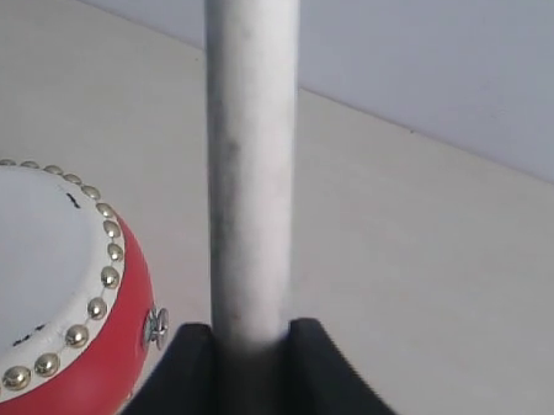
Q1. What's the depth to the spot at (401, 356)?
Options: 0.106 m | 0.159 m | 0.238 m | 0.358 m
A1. 0.358 m

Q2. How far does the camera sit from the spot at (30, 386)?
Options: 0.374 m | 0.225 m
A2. 0.225 m

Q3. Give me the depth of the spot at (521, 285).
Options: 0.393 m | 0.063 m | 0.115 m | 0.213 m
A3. 0.393 m

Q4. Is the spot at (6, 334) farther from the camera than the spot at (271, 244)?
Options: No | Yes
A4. Yes

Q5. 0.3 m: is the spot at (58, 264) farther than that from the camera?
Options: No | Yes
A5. No

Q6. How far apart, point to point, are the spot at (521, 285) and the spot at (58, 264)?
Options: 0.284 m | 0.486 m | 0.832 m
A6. 0.284 m

